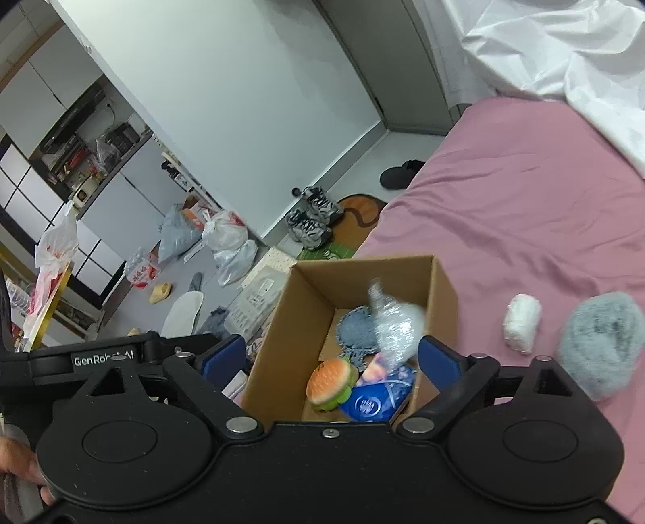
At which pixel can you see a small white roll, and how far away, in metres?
(522,323), 0.211 metres

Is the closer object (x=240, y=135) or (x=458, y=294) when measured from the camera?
(x=458, y=294)

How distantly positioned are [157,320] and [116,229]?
0.907 meters

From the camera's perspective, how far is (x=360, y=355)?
30.0cm

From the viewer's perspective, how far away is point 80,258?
2.034m

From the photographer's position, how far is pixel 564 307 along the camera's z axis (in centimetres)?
21.9

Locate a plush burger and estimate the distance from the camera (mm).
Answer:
[331,383], 277 mm

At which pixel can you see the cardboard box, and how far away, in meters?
[442, 282], 0.232 meters

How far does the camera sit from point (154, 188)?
1945 millimetres

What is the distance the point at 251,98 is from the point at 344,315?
1.110 metres

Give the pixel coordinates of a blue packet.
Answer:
(371, 403)

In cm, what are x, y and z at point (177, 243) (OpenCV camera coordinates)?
(-100.2, -14.1, 178.9)

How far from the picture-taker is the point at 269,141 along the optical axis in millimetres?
1203

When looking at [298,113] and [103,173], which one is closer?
[298,113]

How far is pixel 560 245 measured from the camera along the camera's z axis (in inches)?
9.96

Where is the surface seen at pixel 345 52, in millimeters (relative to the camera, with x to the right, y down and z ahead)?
(72, -1047, 1214)

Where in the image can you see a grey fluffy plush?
(601, 343)

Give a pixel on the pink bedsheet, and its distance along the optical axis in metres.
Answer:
(524, 194), 0.316 metres

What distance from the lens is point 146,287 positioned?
6.220 ft

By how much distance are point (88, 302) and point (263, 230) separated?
7.190 ft

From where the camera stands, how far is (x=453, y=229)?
34.1cm

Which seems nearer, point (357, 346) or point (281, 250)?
point (357, 346)

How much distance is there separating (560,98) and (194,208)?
1.694 metres
